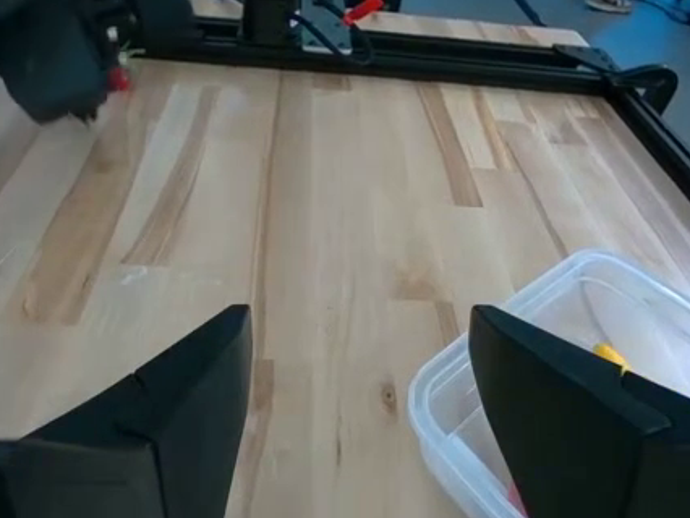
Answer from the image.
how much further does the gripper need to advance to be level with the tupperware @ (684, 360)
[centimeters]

roughly 16.9 centimeters

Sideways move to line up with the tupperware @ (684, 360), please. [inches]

right 8.0 inches

